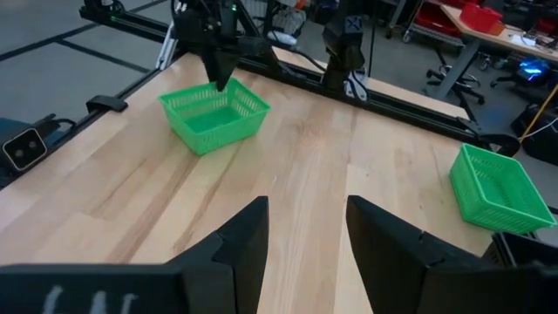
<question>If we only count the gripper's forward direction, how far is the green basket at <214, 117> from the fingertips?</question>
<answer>41.7 centimetres</answer>
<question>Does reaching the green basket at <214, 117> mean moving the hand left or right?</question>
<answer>left</answer>
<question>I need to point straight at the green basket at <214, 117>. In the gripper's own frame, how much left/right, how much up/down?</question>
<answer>left 13.4 centimetres, down 5.4 centimetres</answer>
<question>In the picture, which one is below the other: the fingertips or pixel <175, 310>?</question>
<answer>pixel <175, 310></answer>
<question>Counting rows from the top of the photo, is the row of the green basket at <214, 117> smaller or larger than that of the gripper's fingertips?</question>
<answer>smaller</answer>
